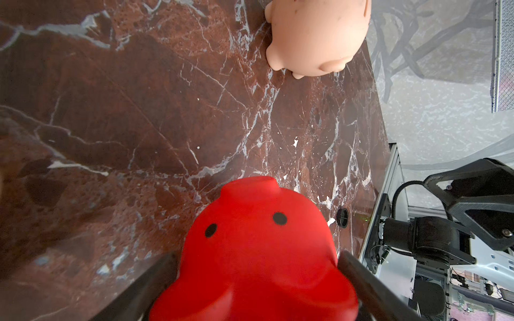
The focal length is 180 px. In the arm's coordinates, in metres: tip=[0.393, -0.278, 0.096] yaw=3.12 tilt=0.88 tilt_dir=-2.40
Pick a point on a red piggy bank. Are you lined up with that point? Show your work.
Red piggy bank: at (270, 269)
Where the gripper would land if lowered straight down: (255, 261)
Offset right in the picture ≈ -0.007 m (as if seen from straight overhead; perspective puts the point's pixel right of the landing spot)
Offset up in the picture ≈ 0.005 m (as if seen from straight overhead; perspective puts the point's pixel below the landing spot)
Picture right, in the arm's axes = (cos(yaw), sin(yaw)) = (cos(3.12), sin(3.12)) = (-1.000, 0.022)
Picture up, in the arm's axes = (-sin(yaw), cos(yaw)) = (-0.022, -1.000)
Move = offset right * picture right + offset up * picture up = -0.007 * (-1.000, 0.022) + 0.005 * (-0.022, -1.000) = (0.007, -0.005) m
Target = tip + move = (0.393, -0.278) + (0.007, -0.005) = (0.400, -0.283) m
Distance to move = sqrt(0.007^2 + (-0.005)^2) = 0.009 m
Lined up (within 0.02 m)? 0.009 < 0.02, so yes
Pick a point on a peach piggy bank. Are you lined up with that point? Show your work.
Peach piggy bank: at (318, 29)
Where the gripper would land if lowered straight down: (255, 261)
Offset right in the picture ≈ 0.082 m
Offset up in the picture ≈ 0.171 m
Picture right, in the arm's axes = (cos(yaw), sin(yaw)) = (cos(3.12), sin(3.12)) = (-1.000, 0.022)
Picture up, in the arm's axes = (-sin(yaw), cos(yaw)) = (-0.022, -1.000)
Move = offset right * picture right + offset up * picture up = 0.082 * (-1.000, 0.022) + 0.171 * (-0.022, -1.000) = (-0.086, -0.169) m
Target = tip + move = (0.393, -0.278) + (-0.086, -0.169) = (0.307, -0.447) m
Distance to move = sqrt((-0.086)^2 + (-0.169)^2) = 0.190 m
Lined up (within 0.02 m)? 0.190 >= 0.02, so no
